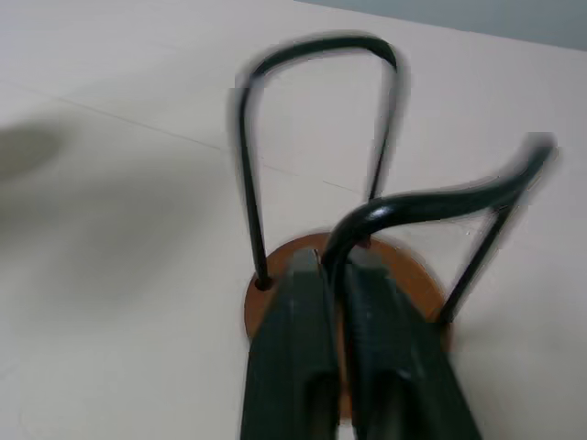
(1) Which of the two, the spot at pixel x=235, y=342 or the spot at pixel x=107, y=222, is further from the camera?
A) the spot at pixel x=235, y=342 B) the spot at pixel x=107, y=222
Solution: B) the spot at pixel x=107, y=222
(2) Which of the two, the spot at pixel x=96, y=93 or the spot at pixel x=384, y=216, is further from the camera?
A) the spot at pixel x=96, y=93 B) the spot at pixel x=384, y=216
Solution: A) the spot at pixel x=96, y=93
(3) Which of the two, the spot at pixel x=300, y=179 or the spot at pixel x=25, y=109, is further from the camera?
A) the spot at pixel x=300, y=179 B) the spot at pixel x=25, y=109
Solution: B) the spot at pixel x=25, y=109
